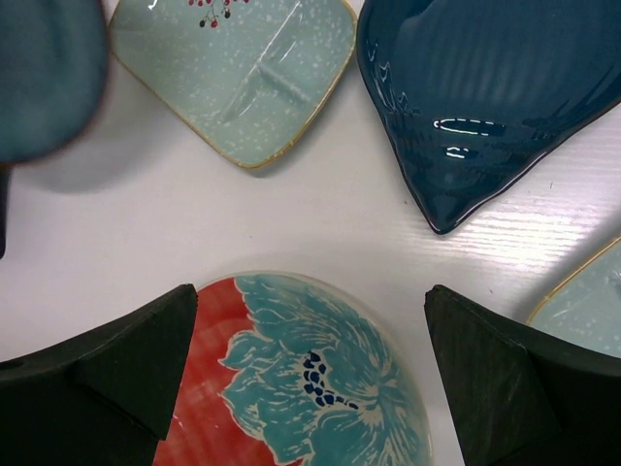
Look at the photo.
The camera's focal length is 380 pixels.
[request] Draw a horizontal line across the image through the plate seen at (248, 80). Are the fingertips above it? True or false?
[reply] False.
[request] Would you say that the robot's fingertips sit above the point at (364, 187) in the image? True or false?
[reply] False.
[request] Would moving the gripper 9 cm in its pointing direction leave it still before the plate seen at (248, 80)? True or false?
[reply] True
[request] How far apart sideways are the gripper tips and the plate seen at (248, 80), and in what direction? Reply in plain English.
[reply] Seen from the wrist camera, the plate seen at (248, 80) is offset from the fingertips by 5 cm to the left.
